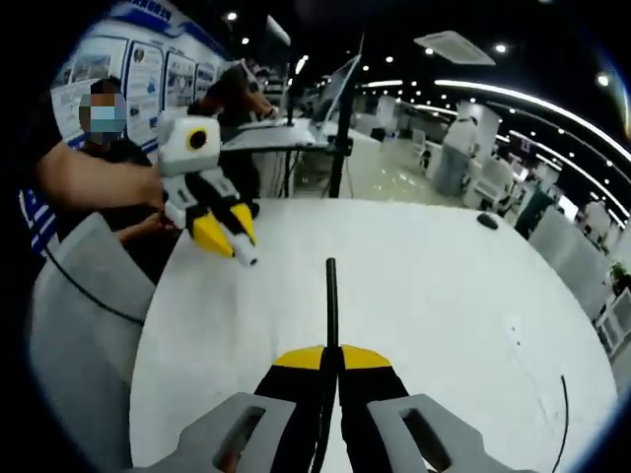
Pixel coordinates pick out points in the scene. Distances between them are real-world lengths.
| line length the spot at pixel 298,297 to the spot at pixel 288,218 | 10 inches. |
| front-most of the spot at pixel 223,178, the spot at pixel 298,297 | The spot at pixel 223,178. |
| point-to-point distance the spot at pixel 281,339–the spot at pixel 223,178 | 9 inches. |
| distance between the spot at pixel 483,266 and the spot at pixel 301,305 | 19 inches. |
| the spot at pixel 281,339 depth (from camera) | 10 inches. |
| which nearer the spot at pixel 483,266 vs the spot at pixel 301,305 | The spot at pixel 301,305. |
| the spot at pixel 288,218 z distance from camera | 21 inches. |
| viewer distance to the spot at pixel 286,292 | 13 inches. |
